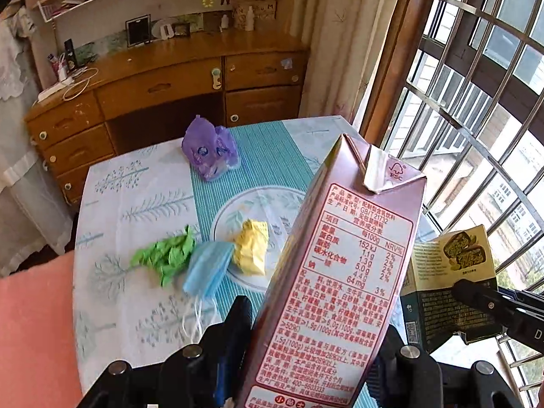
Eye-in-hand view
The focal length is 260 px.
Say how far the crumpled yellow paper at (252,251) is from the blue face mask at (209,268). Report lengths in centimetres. Roughly 6.2 cm
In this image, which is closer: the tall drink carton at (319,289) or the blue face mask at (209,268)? The tall drink carton
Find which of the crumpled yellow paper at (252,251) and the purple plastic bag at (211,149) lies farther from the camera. The purple plastic bag
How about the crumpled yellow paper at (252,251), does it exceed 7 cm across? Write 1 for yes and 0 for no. 0
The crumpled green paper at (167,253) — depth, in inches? Roughly 13.0 in
